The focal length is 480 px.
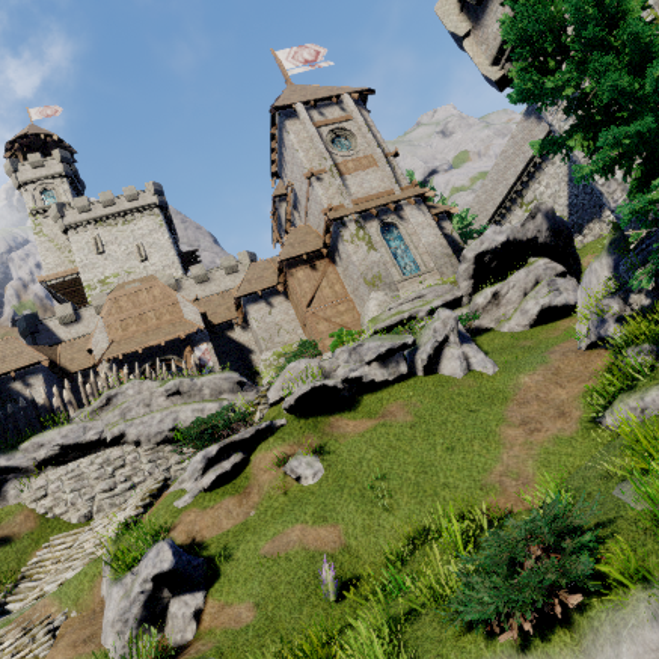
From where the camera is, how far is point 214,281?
1935 inches

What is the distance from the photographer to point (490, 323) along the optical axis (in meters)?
22.3

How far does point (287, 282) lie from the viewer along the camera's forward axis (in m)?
31.5

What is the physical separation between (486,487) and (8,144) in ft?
234

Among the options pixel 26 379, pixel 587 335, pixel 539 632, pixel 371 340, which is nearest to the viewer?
pixel 539 632

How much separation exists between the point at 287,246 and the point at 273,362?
7490 millimetres

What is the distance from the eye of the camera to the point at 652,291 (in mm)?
12600

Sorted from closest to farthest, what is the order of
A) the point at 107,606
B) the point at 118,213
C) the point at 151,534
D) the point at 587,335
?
the point at 107,606, the point at 151,534, the point at 587,335, the point at 118,213

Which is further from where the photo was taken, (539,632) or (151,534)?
(151,534)

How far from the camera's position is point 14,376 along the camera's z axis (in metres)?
28.9

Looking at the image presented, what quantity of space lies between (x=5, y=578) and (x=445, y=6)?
23791 mm

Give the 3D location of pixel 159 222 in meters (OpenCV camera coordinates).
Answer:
(-19.15, -12.35, 57.34)

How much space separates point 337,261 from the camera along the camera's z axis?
3079 centimetres

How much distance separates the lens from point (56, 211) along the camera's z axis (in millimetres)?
55522

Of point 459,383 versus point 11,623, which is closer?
point 11,623

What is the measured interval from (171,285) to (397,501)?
134ft

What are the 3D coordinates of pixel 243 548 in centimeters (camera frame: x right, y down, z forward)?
(-195, 514, 1175)

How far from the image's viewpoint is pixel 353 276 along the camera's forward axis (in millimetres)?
28757

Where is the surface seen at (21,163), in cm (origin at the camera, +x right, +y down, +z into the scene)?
(-3614, -1984, 6108)

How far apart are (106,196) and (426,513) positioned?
185 feet

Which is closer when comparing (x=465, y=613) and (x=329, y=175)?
(x=465, y=613)

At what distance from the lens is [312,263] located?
30735mm

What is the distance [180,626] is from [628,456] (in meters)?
8.97
